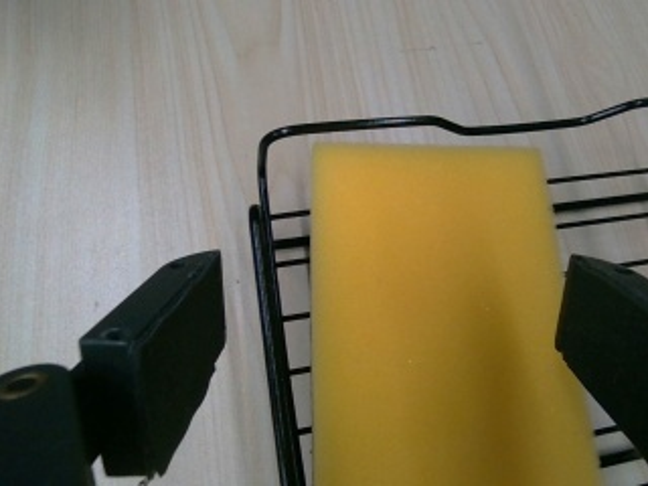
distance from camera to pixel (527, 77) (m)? It's 0.221m away.
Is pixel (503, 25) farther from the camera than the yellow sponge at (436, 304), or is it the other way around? Pixel (503, 25), it's more distant.
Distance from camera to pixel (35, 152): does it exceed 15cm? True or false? True.
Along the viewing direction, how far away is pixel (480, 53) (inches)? Somewhere near 8.8in.
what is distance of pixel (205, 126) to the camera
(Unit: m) Looks like 0.203m.
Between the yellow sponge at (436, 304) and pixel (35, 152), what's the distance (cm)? Around 18.1cm, point to point.
